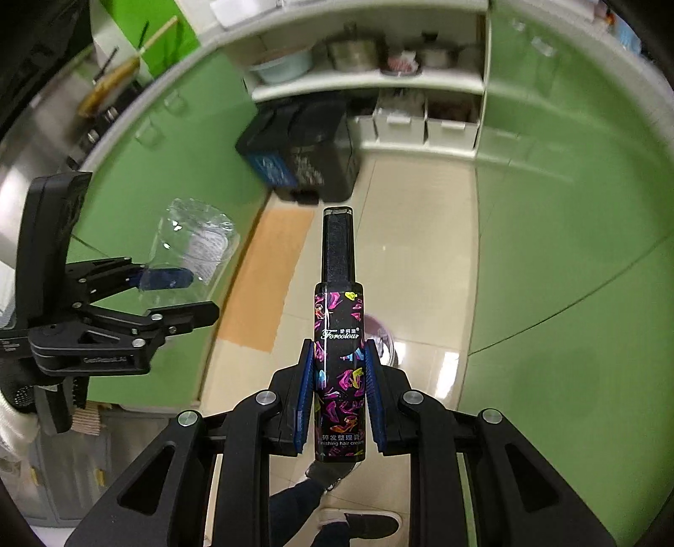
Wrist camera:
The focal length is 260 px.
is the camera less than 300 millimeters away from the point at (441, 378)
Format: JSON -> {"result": false}
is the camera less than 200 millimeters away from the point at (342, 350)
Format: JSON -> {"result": true}
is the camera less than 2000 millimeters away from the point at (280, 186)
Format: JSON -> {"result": true}
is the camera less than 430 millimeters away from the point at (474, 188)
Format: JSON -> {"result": false}
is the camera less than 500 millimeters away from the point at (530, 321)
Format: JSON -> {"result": true}
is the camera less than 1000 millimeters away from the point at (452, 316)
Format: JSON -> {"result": true}
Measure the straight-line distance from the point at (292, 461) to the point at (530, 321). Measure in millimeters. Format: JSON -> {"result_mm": 836}
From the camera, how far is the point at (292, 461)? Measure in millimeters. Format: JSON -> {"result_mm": 738}
